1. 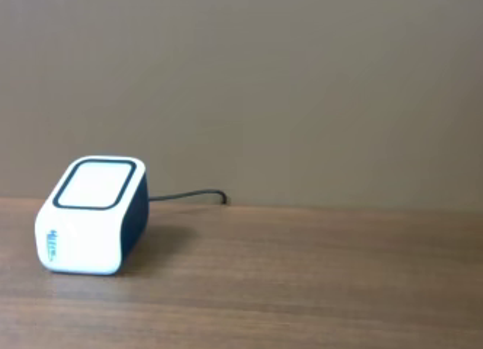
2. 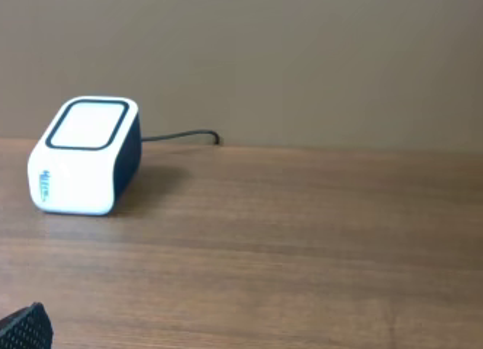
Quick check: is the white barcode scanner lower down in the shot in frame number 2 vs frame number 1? no
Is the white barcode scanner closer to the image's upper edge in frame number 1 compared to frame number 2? no
